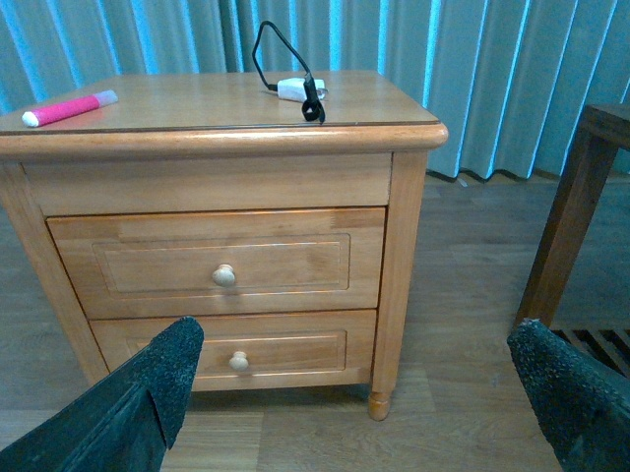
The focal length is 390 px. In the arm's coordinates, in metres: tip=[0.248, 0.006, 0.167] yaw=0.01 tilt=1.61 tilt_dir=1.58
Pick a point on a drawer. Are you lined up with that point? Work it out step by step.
Drawer: pixel (148, 264)
Spot straight below the gripper: below the picture
Offset right in the picture ≈ -0.206 m
Offset up in the picture ≈ 0.308 m
Picture right, in the arm's axes = (cos(yaw), sin(yaw)) = (cos(0.01), sin(0.01)) = (1.000, 0.010)
Picture up, in the arm's axes = (-sin(yaw), cos(yaw)) = (-0.010, 1.000)
Move = offset right × picture right + offset up × picture up = -0.206 × (1.000, 0.010) + 0.308 × (-0.010, 1.000) = (-0.209, 0.306) m
Target = tip + move = (0.248, 0.006) + (-0.209, 0.306) = (0.039, 0.312) m
Distance to move = √((-0.209)² + 0.306²) = 0.371 m
Lined up (within 0.02 m)? 0.371 ≥ 0.02, so no
